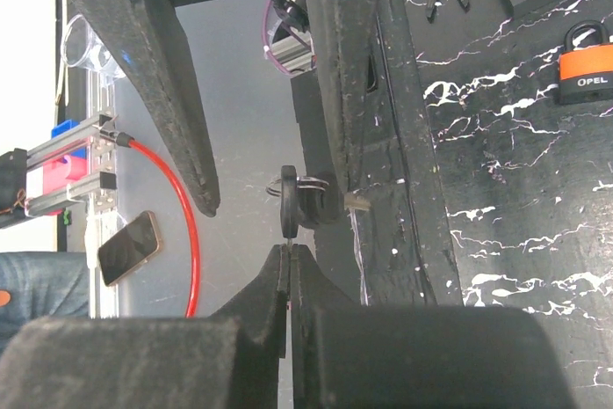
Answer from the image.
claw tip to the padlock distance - 33.4 centimetres
